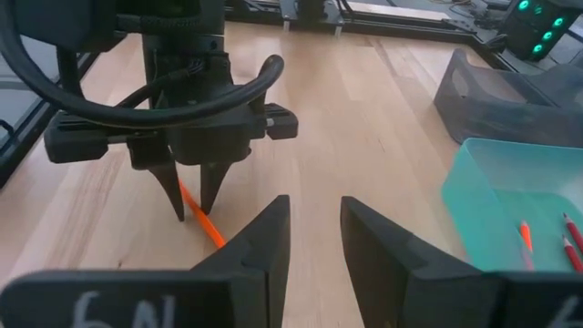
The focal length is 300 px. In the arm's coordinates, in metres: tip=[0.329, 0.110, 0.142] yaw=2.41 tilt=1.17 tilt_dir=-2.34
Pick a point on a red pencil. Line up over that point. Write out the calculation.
Red pencil: pixel (569, 250)
Spot straight below the gripper: below the image
Offset right in the image ~ 0.293 m
Offset up in the image ~ 0.090 m
Image right, in the arm's axes = (cos(yaw), sin(yaw)) = (cos(2.41), sin(2.41)) = (-0.744, 0.668)
Image up, in the arm's axes = (-sin(yaw), cos(yaw)) = (-0.668, -0.744)
Move = offset right * image right + offset up * image up = 0.293 * (-0.744, 0.668) + 0.090 * (-0.668, -0.744) = (-0.278, 0.129) m
Target = tip + move = (0.329, 0.110) + (-0.278, 0.129) = (0.051, 0.239) m
Length of the move = sqrt((-0.278)**2 + 0.129**2) = 0.306 m
Lined up to begin with (within 0.02 m)? 0.306 >= 0.02, so no
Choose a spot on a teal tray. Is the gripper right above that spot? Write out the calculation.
Teal tray: pixel (513, 182)
Spot straight below the gripper: below the image
Offset right in the image ~ 0.269 m
Offset up in the image ~ 0.169 m
Image right, in the arm's axes = (cos(yaw), sin(yaw)) = (cos(2.41), sin(2.41)) = (-0.744, 0.668)
Image up, in the arm's axes = (-sin(yaw), cos(yaw)) = (-0.668, -0.744)
Move = offset right * image right + offset up * image up = 0.269 * (-0.744, 0.668) + 0.169 * (-0.668, -0.744) = (-0.313, 0.054) m
Target = tip + move = (0.329, 0.110) + (-0.313, 0.054) = (0.016, 0.164) m
Length of the move = sqrt((-0.313)**2 + 0.054**2) = 0.318 m
Lined up (within 0.02 m)? 0.318 >= 0.02, so no
